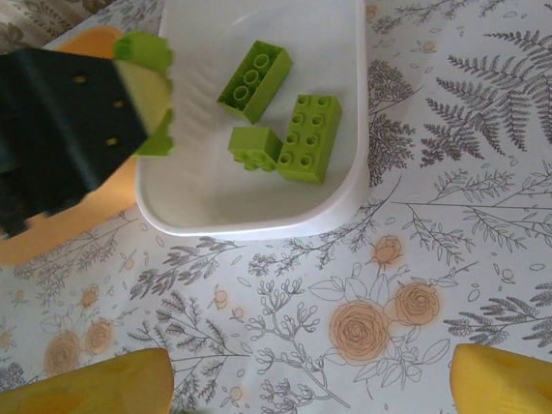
<question>Is the gap between the fingertips and the white tray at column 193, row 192 smaller than 34 centimetres? Yes or no?</question>
<answer>Yes</answer>
